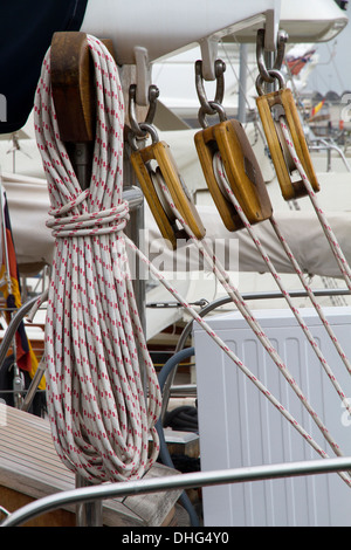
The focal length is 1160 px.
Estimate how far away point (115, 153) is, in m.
1.495
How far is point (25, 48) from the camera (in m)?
1.672
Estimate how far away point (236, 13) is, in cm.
161.1
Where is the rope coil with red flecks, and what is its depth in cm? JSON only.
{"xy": [94, 300], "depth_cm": 147.2}
